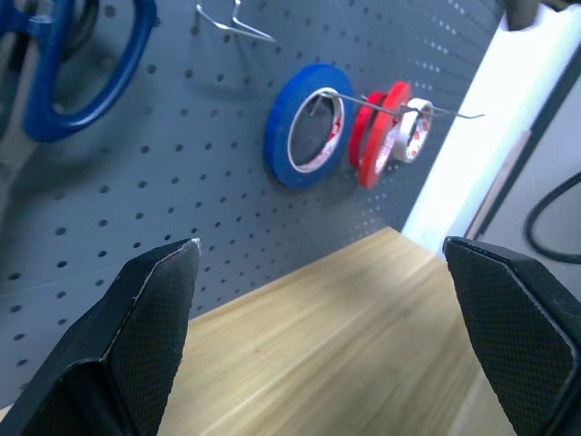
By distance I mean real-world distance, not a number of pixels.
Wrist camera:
The distance of pixel column 320, row 160 from pixel column 254, row 97 is about 4.4 inches.
The camera's distance to pixel column 423, row 262 comes out to 22.6 inches.
A string stretched from pixel column 423, row 262 to pixel column 237, row 155 would measure 16.2 inches.
The distance between the lens and pixel column 93, row 104 is 5.7 inches.
Pixel column 237, row 292 has a depth from the camera of 15.0 inches.
Of pixel column 320, row 160 and pixel column 254, row 97, the shallower in depth is pixel column 254, row 97.
The range from the camera to pixel column 412, row 54 is 15.3 inches.
